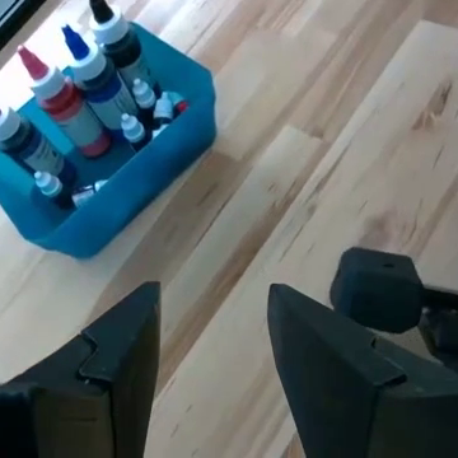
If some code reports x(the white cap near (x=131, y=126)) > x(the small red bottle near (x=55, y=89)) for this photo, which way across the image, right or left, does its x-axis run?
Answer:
right
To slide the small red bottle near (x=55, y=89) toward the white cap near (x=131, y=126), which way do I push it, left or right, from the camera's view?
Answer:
right
